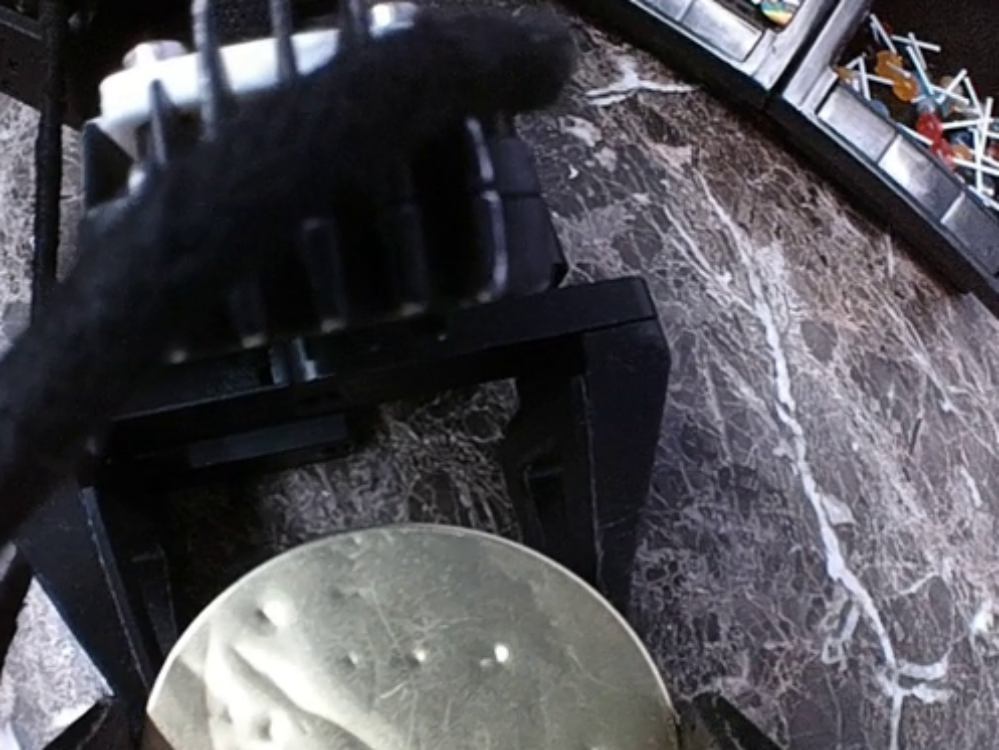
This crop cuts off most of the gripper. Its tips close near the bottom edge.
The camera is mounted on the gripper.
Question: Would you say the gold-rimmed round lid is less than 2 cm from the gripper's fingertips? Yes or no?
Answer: yes

